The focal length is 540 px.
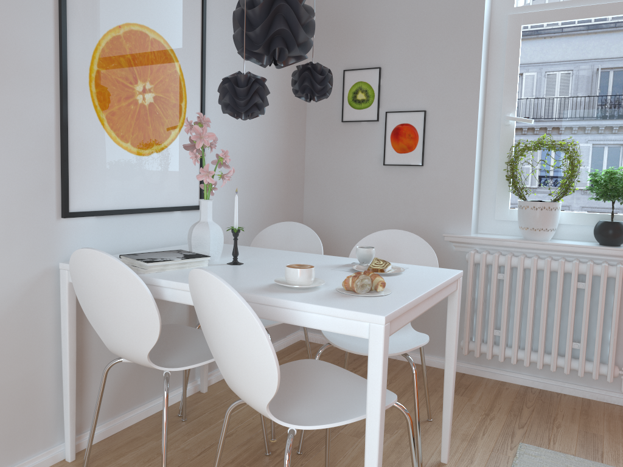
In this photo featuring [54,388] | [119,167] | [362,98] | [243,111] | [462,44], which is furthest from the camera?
[362,98]

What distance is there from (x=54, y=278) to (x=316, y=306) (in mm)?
1104

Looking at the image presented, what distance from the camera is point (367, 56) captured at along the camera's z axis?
10.8 ft

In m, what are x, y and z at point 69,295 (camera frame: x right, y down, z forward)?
(-0.83, 0.25, 1.99)

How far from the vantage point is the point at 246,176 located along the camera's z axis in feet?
9.89

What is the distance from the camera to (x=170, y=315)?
2569mm

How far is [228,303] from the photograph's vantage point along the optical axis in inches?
52.5

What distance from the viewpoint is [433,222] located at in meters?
3.17

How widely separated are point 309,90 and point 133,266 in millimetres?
963

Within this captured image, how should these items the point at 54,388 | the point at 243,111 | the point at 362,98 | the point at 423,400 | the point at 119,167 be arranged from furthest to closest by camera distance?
1. the point at 362,98
2. the point at 423,400
3. the point at 119,167
4. the point at 54,388
5. the point at 243,111

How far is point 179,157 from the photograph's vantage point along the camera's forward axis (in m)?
2.53

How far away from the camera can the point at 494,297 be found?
2.90 m

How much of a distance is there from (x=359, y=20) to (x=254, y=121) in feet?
3.17

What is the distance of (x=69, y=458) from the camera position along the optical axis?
205 cm

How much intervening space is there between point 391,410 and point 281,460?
71 cm

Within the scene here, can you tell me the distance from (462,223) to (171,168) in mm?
1664

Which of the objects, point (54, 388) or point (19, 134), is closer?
point (19, 134)

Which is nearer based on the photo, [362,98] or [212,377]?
[212,377]

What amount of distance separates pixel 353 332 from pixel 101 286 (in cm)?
85

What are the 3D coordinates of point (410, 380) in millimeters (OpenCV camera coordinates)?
(640, 850, 2984)

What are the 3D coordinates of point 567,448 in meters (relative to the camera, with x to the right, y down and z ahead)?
(1.15, 0.93, 2.28)

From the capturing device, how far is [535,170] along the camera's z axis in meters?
2.94

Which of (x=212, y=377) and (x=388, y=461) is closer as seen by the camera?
(x=388, y=461)
